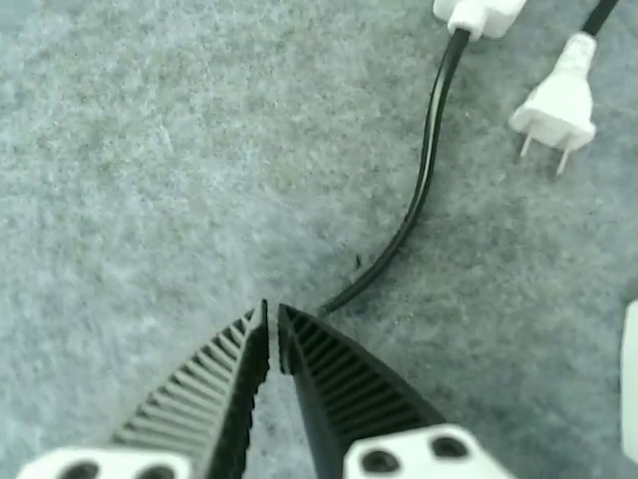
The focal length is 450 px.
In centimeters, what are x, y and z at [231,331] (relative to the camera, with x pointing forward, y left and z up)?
(11.0, 2.1, -2.2)

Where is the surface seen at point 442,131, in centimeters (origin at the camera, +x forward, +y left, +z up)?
(15.6, -4.3, 3.8)

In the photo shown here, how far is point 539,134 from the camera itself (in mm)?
151

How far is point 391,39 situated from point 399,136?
3.6 cm

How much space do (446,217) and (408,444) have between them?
0.305 feet

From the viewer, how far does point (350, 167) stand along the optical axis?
156 mm

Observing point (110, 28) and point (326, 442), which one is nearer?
point (326, 442)

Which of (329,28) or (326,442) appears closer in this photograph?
(326,442)

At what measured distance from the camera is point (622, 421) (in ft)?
0.456

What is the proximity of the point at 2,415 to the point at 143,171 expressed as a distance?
95mm

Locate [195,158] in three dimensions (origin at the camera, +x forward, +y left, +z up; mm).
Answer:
(159, 43, 29)

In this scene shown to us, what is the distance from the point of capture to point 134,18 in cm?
17.0

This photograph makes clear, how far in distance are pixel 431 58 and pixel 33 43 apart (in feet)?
0.488

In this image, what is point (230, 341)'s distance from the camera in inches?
4.14

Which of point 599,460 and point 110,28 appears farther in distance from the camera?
point 110,28

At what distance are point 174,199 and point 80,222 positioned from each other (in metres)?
0.034

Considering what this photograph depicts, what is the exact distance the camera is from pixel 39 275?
15.6 centimetres

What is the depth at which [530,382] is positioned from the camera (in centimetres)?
14.2

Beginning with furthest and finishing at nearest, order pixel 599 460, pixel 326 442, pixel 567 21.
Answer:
pixel 567 21
pixel 599 460
pixel 326 442

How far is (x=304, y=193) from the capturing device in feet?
0.510

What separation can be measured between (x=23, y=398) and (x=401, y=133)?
15.6cm

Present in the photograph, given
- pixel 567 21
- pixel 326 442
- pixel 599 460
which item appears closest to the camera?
pixel 326 442

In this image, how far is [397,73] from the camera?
0.525 feet
